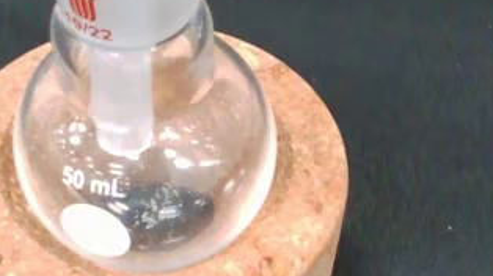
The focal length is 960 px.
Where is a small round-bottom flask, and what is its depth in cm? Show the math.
Pixel: (145, 138)
Opposite edges: (31, 80), (253, 73)
Apparent size = √((253 − 31)² + (80 − 73)²) = 222 px
Real size ≈ 4.1 cm
Depth = focal length × real size / apparent size = 960 × 4.1 / 222 = 17.7 cm
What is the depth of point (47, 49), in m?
0.20
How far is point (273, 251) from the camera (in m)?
0.18
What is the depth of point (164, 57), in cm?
15.8
